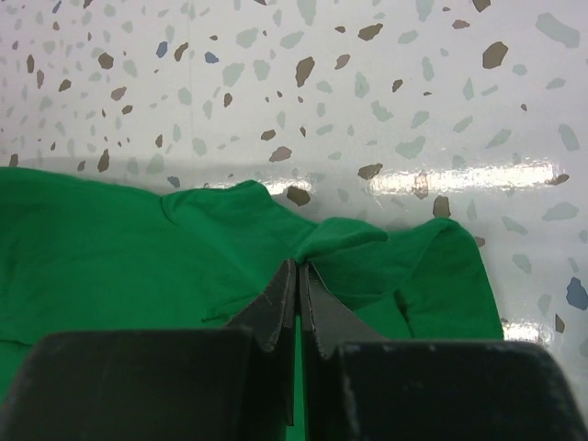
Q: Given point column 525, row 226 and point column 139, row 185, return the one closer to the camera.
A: Point column 525, row 226
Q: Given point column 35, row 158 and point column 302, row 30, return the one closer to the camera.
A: Point column 302, row 30
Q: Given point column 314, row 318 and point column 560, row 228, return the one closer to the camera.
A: Point column 314, row 318
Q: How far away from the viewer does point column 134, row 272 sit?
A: Approx. 13.5 in
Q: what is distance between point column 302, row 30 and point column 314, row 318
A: Approx. 10.9 in
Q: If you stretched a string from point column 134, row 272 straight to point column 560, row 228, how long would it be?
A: Approx. 13.9 in
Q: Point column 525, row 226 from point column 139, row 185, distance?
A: Approx. 13.3 in
